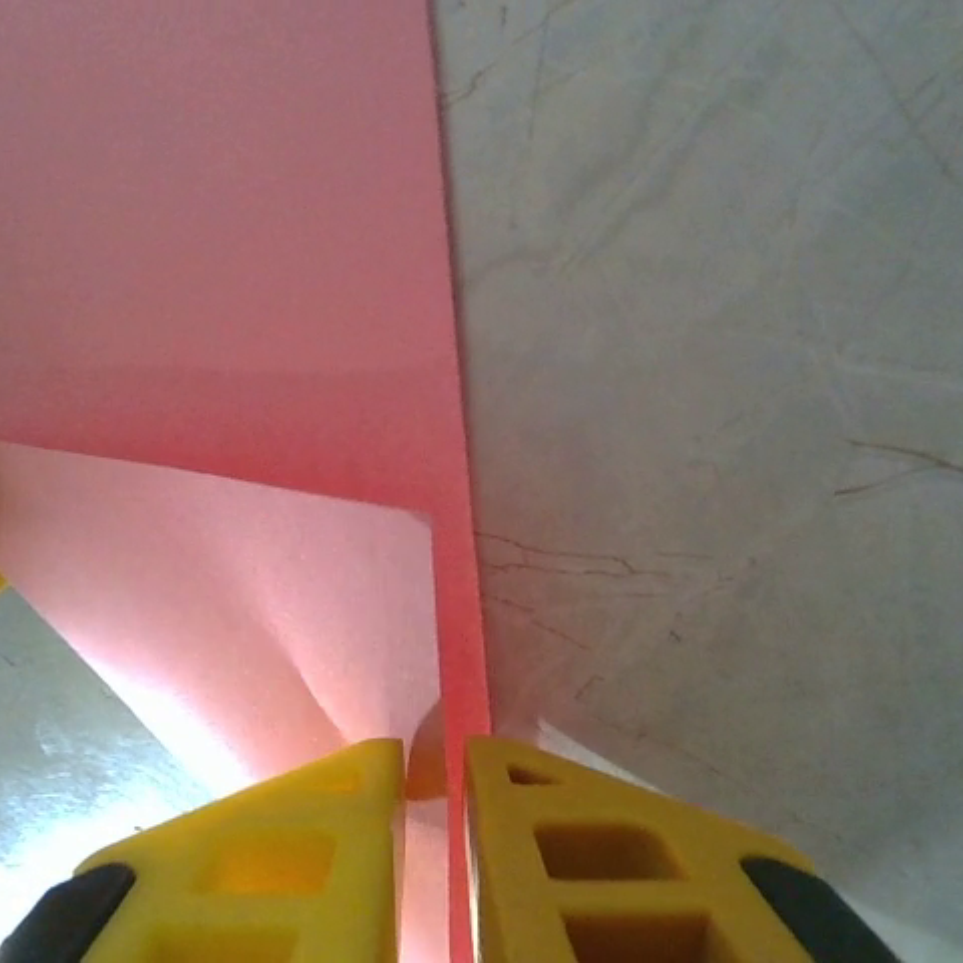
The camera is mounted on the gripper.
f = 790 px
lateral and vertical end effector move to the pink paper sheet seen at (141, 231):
Left: 4 cm, then up: 5 cm
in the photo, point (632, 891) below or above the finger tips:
Below
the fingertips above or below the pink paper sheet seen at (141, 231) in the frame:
Below
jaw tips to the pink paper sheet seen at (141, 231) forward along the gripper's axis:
5 cm
